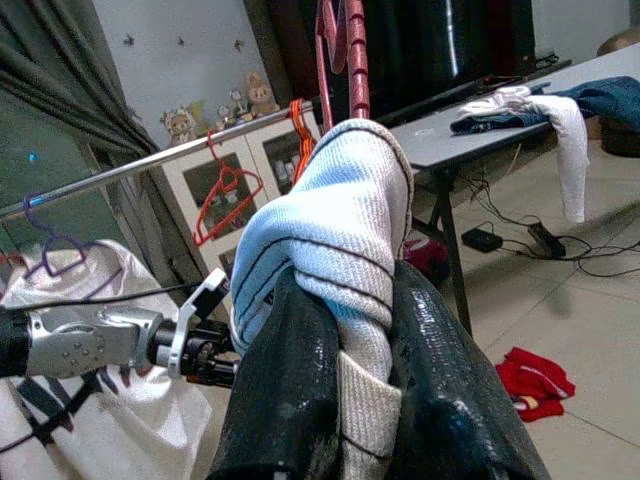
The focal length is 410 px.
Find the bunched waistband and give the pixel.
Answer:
[341,230]

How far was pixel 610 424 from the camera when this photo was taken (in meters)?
0.968

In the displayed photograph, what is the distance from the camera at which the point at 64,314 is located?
0.388m

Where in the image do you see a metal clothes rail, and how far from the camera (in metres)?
[150,160], 0.735 metres

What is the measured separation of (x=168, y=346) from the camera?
42.5 centimetres

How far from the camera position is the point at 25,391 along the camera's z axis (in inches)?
23.96

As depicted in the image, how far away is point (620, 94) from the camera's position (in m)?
0.968

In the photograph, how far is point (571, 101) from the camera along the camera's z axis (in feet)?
3.164

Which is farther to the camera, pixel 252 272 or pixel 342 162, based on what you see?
pixel 252 272

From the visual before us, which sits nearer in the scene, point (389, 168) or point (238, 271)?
point (389, 168)

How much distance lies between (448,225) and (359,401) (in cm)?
101.2

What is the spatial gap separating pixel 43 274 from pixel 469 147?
932 millimetres

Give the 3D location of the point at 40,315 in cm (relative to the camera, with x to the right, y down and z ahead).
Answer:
(-26.5, 7.2, 37.4)

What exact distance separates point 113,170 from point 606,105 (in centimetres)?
110.4

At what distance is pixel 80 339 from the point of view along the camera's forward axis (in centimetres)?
38.1

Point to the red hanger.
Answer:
(358, 60)

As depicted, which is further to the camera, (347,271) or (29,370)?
(29,370)

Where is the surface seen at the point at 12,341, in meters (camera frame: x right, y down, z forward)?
(-0.271, 0.090, 0.349)

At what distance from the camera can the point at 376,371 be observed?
64mm
